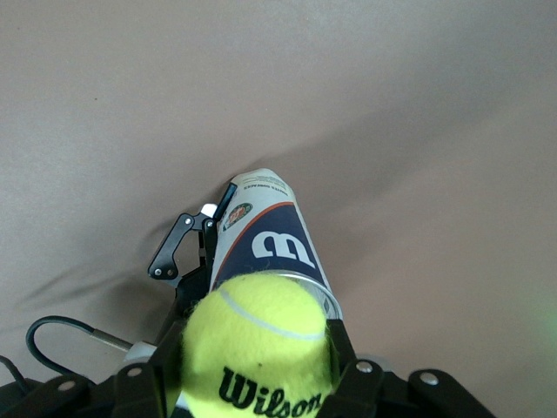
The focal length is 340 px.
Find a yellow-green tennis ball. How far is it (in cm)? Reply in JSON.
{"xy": [256, 346], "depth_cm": 11.7}
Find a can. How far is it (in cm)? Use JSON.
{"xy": [264, 237], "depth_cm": 19.8}
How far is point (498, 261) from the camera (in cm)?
43.4
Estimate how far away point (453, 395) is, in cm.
9.5
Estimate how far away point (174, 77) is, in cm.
31.8
